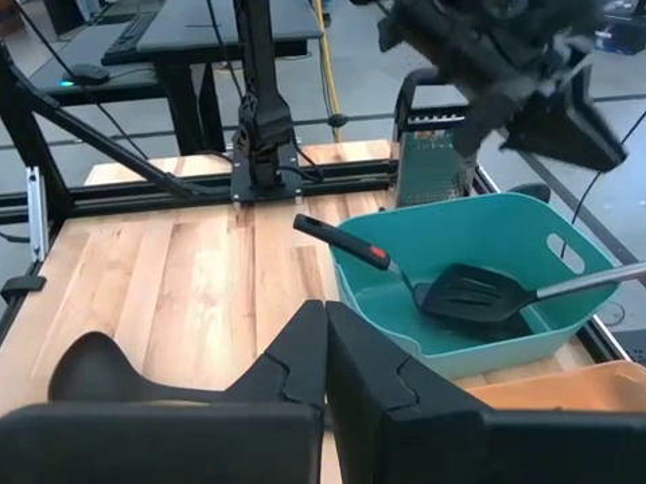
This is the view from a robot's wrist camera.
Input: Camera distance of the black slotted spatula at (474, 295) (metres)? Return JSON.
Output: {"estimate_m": 0.528}
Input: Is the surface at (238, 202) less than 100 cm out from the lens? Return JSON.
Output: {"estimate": true}
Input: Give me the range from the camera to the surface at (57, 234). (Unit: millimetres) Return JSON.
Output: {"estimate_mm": 706}
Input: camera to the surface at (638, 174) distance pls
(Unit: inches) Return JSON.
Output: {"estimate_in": 94.8}
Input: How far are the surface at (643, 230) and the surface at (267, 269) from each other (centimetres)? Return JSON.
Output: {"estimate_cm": 207.7}
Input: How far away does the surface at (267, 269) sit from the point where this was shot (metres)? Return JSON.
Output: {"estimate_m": 0.639}
